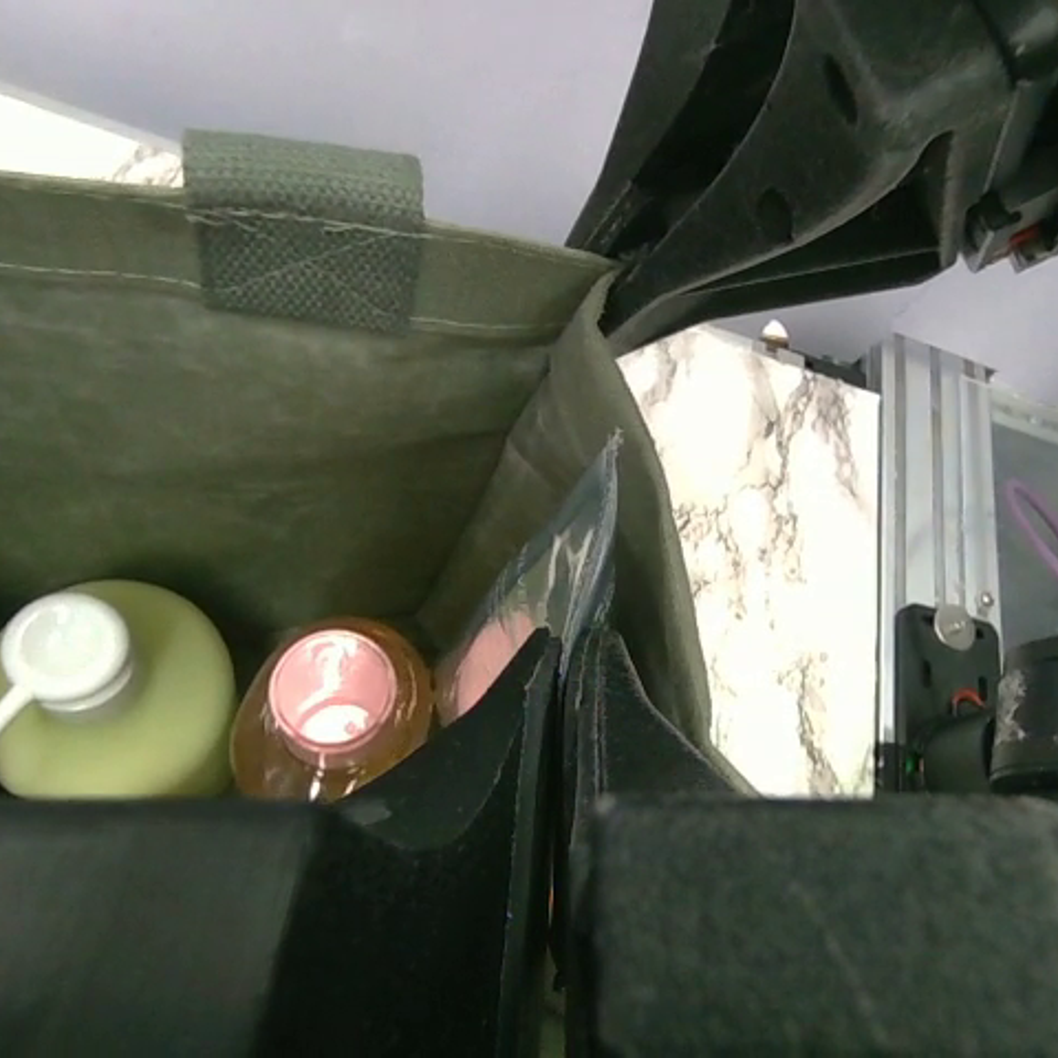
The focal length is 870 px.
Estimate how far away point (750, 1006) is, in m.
0.029
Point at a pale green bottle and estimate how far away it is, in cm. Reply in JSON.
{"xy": [104, 688], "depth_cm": 23.4}
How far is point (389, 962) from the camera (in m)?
0.042
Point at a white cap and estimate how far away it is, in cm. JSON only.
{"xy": [65, 649], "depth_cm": 22.8}
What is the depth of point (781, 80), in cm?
10.6
